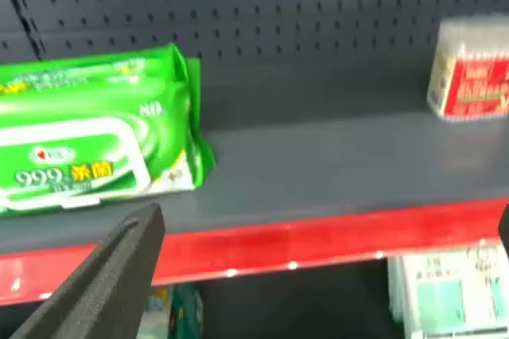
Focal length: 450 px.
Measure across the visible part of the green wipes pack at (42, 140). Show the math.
Actual size ≈ 11.4 cm
Edge pixels: (35, 63), (50, 209)
Apparent size = √((50 - 35)² + (209 - 63)²) = 147 px
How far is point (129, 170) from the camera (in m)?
0.35
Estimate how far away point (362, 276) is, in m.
0.82
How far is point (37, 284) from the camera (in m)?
0.37
